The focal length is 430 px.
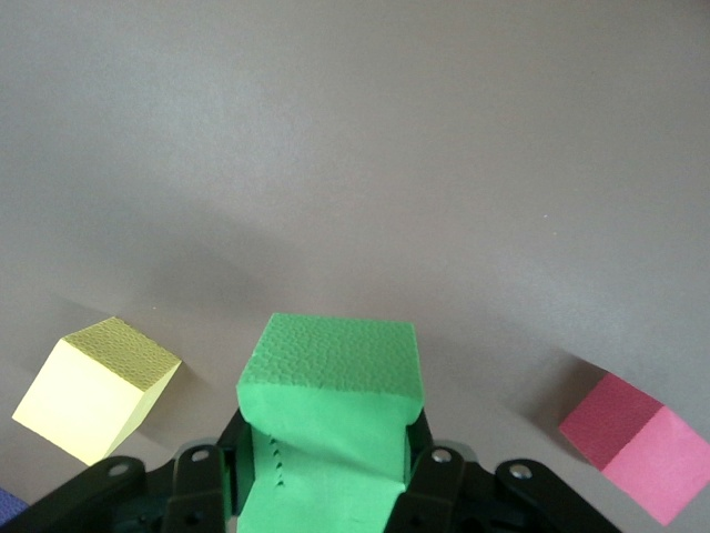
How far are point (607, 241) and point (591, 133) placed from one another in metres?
0.08

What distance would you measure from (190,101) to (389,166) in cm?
14.6

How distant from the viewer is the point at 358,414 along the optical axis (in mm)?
134

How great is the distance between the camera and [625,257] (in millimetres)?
314

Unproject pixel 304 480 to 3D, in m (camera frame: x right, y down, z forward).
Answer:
(-0.018, 0.070, 0.143)

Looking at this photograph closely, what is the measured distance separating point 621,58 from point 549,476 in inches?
12.13

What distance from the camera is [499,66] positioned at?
0.30m

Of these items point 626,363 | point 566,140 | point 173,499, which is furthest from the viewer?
point 626,363

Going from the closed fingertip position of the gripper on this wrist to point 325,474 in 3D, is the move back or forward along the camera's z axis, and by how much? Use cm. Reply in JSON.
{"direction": "back", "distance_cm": 2.2}

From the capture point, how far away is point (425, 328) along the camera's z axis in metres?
0.32

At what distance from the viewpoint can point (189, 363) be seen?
32.1 cm

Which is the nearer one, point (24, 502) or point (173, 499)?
point (173, 499)

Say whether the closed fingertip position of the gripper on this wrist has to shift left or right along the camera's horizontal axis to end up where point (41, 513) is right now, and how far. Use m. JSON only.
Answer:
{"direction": "left", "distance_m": 0.057}

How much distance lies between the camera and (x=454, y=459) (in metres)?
0.11

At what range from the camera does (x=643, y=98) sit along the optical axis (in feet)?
0.99

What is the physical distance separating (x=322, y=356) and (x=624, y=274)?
10.65 inches

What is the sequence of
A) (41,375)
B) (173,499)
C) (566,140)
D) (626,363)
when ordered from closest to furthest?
(173,499) → (41,375) → (566,140) → (626,363)

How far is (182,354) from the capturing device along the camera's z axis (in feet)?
1.05

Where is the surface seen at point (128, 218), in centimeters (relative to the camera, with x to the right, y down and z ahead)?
(-16.6, -3.8, 30.7)

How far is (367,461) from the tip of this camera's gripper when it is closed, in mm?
28

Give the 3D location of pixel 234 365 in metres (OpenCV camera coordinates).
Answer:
(-0.093, 0.071, 0.322)

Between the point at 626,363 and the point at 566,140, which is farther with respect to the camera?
the point at 626,363

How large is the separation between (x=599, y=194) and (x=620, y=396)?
0.472ft

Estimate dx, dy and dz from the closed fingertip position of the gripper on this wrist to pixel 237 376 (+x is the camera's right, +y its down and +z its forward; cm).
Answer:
(-8.0, 1.7, 15.9)

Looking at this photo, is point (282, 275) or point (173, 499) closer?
point (173, 499)

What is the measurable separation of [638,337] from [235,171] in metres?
0.32

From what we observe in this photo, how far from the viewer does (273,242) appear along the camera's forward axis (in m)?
0.31
